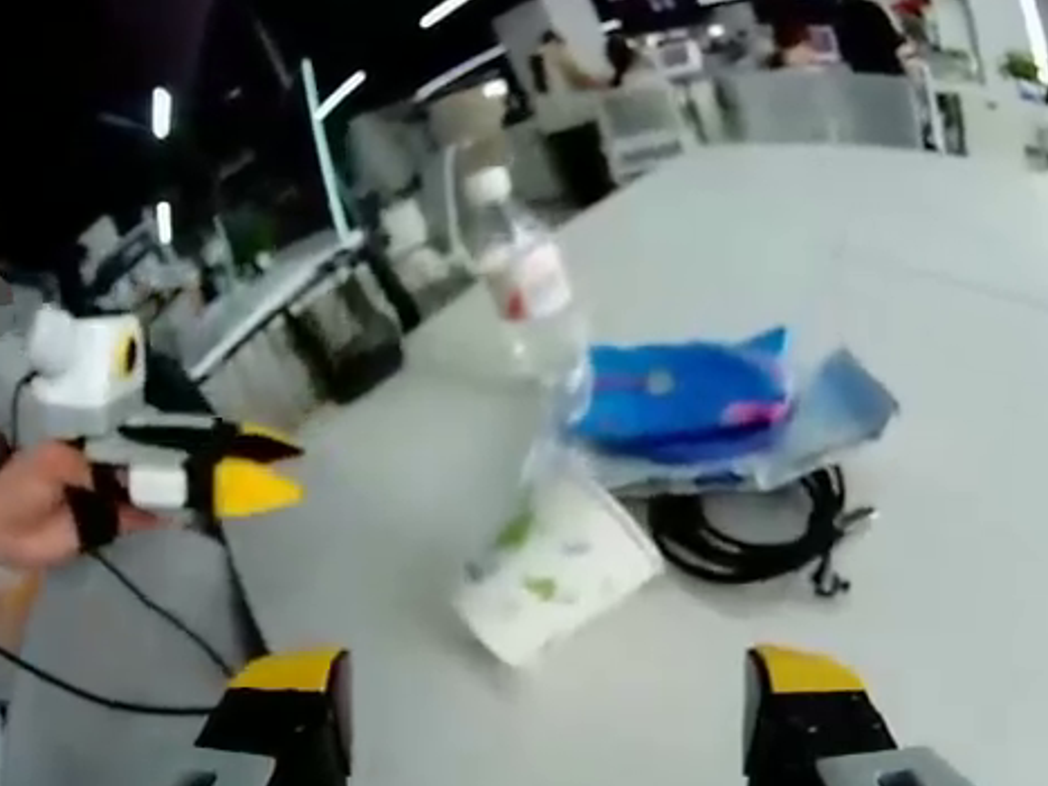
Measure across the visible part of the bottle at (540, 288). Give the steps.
True size ≈ 5.7 cm
Edge pixels: (496, 309), (567, 276)
Size in the image = √((567 - 496)² + (309 - 276)²) = 78 px
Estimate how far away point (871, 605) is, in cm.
16.5
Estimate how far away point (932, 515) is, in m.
0.18
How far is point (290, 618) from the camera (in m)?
0.29
